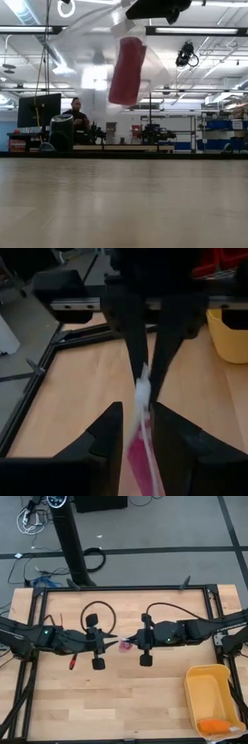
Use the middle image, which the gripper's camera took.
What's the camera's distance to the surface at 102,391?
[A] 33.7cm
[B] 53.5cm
[B] 53.5cm
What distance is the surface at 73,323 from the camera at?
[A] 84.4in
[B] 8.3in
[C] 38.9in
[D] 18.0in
[B] 8.3in
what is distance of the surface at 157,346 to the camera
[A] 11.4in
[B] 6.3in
[B] 6.3in
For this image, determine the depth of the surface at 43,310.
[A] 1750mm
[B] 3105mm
[B] 3105mm
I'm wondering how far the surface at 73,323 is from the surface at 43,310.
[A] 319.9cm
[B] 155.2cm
[A] 319.9cm
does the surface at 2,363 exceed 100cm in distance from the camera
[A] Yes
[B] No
[A] Yes
